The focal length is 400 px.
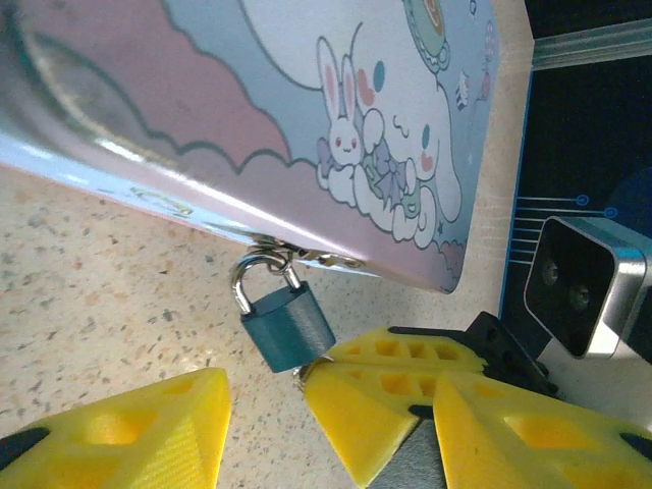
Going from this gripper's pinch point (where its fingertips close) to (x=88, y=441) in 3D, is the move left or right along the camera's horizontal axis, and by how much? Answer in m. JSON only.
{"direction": "left", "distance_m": 0.040}

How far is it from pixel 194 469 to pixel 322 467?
194mm

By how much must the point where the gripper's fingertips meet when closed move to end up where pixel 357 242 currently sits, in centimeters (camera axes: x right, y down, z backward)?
(0.7, -3.4, -0.9)

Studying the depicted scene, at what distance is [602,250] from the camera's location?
125mm

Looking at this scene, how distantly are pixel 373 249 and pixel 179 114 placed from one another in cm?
6.5

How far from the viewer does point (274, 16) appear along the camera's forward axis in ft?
0.233

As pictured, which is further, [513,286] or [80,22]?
[513,286]

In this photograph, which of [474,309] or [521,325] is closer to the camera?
[474,309]

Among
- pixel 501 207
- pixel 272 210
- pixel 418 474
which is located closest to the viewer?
pixel 272 210

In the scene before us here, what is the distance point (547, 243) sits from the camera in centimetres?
15.1

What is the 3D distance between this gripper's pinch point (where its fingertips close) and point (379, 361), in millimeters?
58

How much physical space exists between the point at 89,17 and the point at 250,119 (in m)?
0.027

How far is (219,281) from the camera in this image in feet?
0.529

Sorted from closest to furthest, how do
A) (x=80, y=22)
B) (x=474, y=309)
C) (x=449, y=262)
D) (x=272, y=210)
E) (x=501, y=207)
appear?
(x=80, y=22), (x=272, y=210), (x=449, y=262), (x=474, y=309), (x=501, y=207)

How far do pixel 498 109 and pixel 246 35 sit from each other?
19.88 inches

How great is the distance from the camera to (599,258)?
12.6 cm

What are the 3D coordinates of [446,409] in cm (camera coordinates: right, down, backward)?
(2.6, 3.5, -8.4)

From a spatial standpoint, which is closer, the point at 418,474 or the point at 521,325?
the point at 418,474

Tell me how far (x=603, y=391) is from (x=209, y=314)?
0.150 meters

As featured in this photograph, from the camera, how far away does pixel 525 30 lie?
58.4 cm

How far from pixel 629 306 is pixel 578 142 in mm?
645

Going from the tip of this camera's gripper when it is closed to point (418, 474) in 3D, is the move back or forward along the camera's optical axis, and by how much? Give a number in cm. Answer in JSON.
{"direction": "forward", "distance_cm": 3.6}

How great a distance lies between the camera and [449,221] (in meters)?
0.153

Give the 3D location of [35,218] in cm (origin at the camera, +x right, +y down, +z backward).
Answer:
(-7.9, -0.7, -10.7)

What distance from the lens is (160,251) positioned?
0.454 feet

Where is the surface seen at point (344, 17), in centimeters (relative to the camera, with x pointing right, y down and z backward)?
(0.4, -5.0, -8.8)

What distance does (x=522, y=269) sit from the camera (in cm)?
66.6
